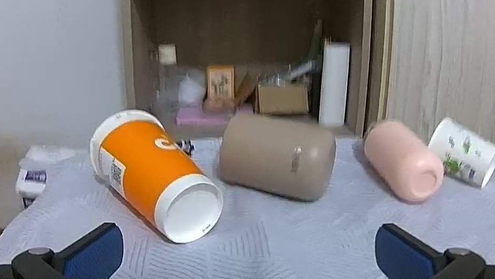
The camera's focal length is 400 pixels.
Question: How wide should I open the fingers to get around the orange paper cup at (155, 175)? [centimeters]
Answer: About 7.1 centimeters, judging by the image.

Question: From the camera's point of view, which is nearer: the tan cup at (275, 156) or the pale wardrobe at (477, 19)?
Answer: the tan cup

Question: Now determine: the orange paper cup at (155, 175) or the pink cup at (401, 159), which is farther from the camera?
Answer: The pink cup is the more distant one.

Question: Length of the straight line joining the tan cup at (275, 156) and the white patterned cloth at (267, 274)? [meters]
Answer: Roughly 0.122 meters.

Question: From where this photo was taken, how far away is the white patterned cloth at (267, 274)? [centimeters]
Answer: Estimated at 28.4 centimeters.

